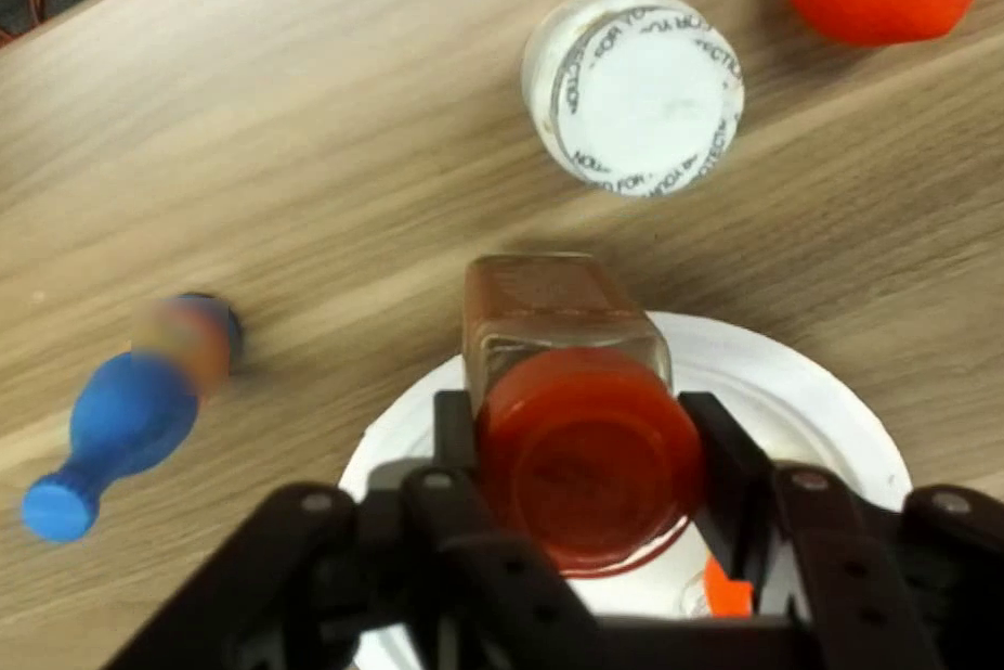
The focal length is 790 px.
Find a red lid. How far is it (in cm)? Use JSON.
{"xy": [585, 426], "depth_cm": 14.7}
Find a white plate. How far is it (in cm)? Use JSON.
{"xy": [811, 423], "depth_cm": 26.8}
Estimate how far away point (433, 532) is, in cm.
11.0
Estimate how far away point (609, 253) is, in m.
0.270
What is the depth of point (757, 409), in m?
0.280
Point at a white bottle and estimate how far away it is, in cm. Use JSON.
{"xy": [628, 71], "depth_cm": 16.7}
